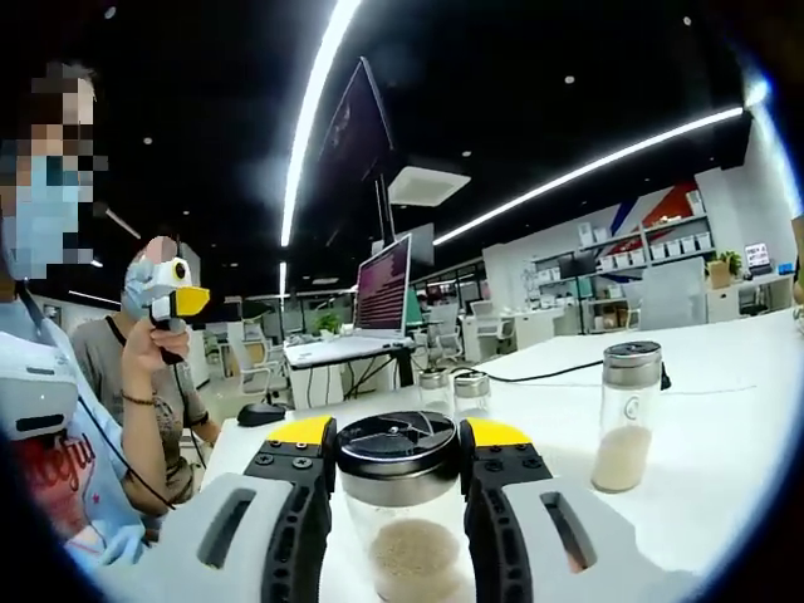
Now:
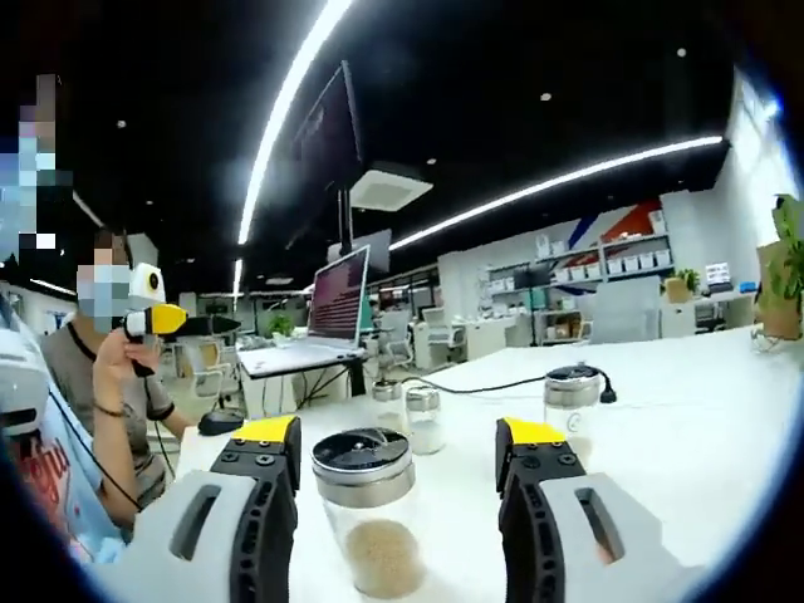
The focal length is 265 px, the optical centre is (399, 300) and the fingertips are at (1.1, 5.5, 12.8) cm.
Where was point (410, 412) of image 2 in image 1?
[458, 399]
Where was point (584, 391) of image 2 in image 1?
[646, 367]
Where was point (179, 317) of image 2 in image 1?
[203, 298]
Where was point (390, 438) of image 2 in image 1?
[437, 428]
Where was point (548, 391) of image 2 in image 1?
[607, 369]
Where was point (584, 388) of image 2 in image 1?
[646, 364]
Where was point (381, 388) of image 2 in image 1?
[428, 376]
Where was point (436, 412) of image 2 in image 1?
[486, 398]
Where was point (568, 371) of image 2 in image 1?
[627, 346]
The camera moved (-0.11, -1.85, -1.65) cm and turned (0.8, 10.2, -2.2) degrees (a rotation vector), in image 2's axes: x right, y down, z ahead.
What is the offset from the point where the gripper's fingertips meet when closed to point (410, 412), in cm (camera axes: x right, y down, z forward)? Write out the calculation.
In image 1: (458, 399)
Lens distortion: small
With the camera's turn undone = (458, 399) rotated by (-0.8, -10.2, 2.2) degrees = (406, 402)
Shift in y = 402 − 412 = -10 px
Pixels from centre = 402 − 300 = 102 px
Depth = (focal length × move down − pixels from centre × move ahead) ÷ shift = (265 × (-1.85) − 102 × (-1.65)) ÷ (-10) = (-490.25 − (-168.3)) ÷ (-10) = -321.95 ÷ (-10) = 32.2 cm
Right of the camera ≈ 1.3 cm
Down from the camera ≈ 14.6 cm
Offset = (right, down, depth) − fingertips = (1.3, 14.6, 32.2) − (1.1, 5.5, 12.8) = (0.2, 9.1, 19.4) cm
If I closed now, would that point be between the fingertips? no
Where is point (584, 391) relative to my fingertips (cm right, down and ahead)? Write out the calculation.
In image 1: (646, 367)
Lens distortion: significant, but it mostly cancels in the depth
With the camera's turn undone = (646, 367) rotated by (-0.8, -10.2, 2.2) degrees = (568, 369)
Shift in y = 369 − 391 = -22 px
Pixels from centre = 369 − 300 = 69 px
Depth = (focal length × move down − pixels from centre × move ahead) ÷ shift = (265 × (-1.85) − 69 × (-1.65)) ÷ (-22) = (-490.25 − (-113.85)) ÷ (-22) = -376.4 ÷ (-22) = 17.1 cm
Right of the camera ≈ 15.4 cm
Down from the camera ≈ 7.6 cm
Offset = (right, down, depth) − fingertips = (15.4, 7.6, 17.1) − (1.1, 5.5, 12.8) = (14.3, 2.1, 4.3) cm
If I closed now, would that point be between the fingertips? no
